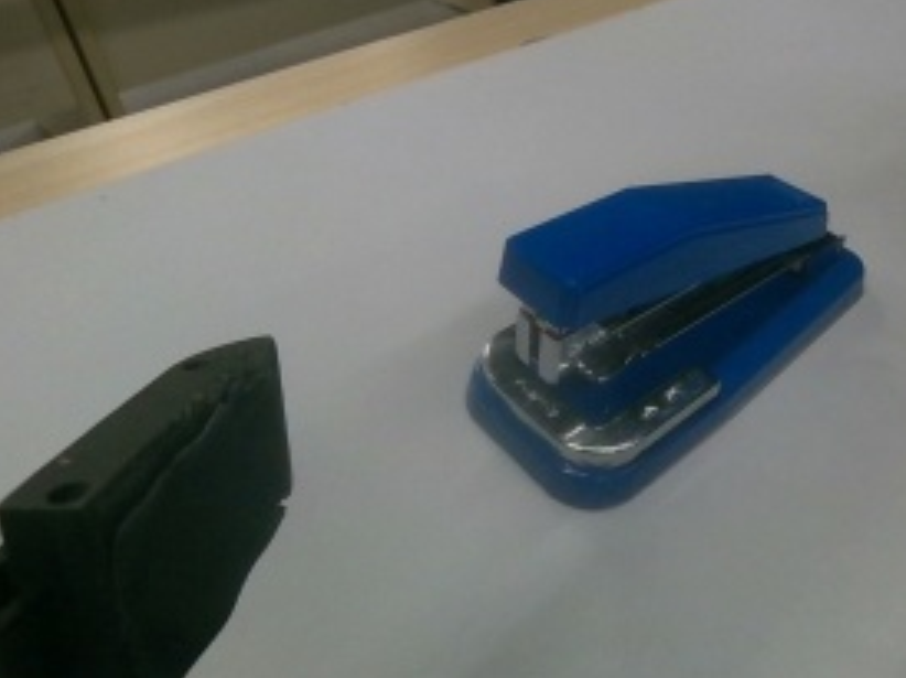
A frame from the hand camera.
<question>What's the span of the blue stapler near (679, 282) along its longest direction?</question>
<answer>0.113 m</answer>
